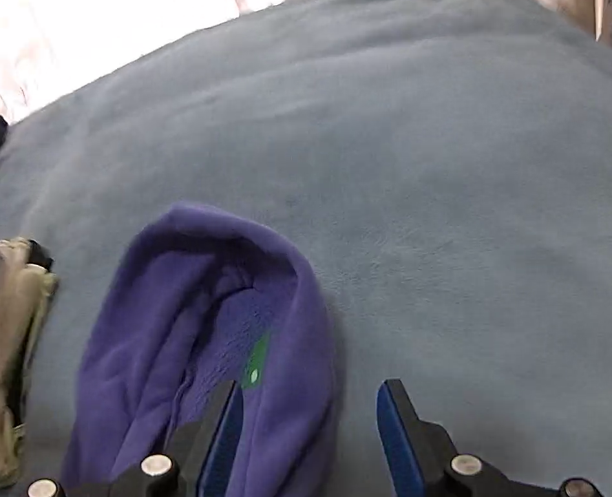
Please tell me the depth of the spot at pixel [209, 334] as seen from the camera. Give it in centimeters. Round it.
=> 26 centimetres
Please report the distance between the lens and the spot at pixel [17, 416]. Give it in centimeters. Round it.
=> 28 centimetres
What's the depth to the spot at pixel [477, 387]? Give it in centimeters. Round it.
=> 21 centimetres
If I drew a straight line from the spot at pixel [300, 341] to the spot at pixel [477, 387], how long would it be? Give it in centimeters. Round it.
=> 11 centimetres
